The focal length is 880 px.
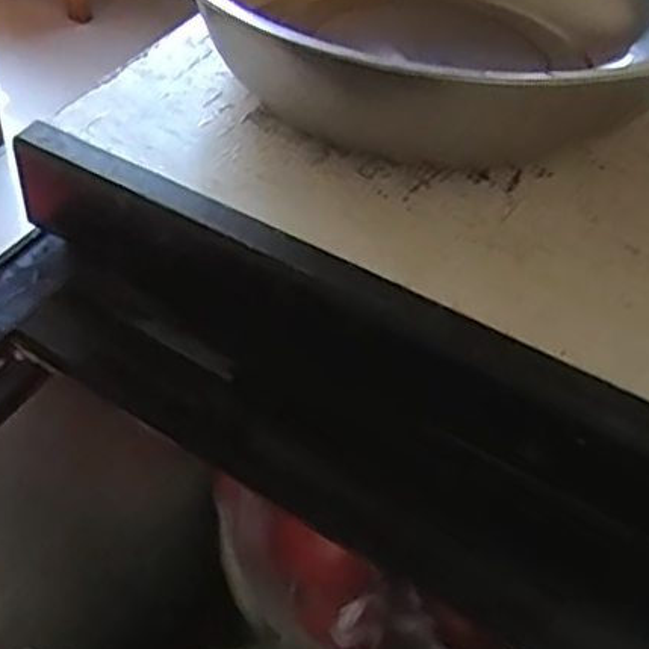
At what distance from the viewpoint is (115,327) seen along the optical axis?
0.460 meters

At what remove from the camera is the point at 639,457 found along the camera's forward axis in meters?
0.356

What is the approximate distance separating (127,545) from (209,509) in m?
0.076

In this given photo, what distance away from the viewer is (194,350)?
0.455 metres

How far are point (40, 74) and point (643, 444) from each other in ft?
7.949

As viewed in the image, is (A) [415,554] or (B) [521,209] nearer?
(A) [415,554]

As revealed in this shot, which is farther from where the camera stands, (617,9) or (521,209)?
(617,9)

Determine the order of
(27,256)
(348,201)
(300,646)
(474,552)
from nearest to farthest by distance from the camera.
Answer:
(474,552)
(348,201)
(27,256)
(300,646)

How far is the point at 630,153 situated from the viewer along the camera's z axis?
48.6cm

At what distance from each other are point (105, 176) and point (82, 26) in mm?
2017

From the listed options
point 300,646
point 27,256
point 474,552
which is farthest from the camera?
point 300,646

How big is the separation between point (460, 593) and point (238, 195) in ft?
0.677

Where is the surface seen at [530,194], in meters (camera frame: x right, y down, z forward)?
(0.102, -0.066, 0.454)

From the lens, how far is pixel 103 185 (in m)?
0.431

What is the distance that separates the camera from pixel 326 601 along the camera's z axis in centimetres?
63.2

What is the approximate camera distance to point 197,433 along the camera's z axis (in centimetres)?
42.3

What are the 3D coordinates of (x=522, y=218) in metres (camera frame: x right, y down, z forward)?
(0.095, -0.052, 0.437)

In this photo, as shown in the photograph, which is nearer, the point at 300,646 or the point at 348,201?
the point at 348,201

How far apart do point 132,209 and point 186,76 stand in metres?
0.109

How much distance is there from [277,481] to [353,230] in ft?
0.404

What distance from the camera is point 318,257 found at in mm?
404

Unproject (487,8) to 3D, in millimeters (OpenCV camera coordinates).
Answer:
(105, -205, 575)

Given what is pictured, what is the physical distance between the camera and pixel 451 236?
42.2 centimetres
